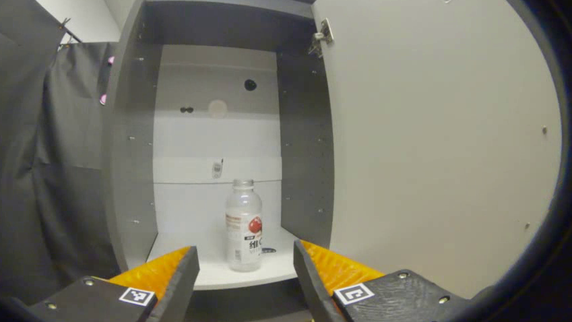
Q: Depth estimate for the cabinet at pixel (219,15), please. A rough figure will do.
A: 0.37 meters
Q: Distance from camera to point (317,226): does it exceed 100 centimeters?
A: no
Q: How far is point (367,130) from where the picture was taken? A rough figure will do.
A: 0.32 meters
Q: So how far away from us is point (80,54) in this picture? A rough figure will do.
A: 0.68 meters
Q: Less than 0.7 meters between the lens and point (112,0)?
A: no
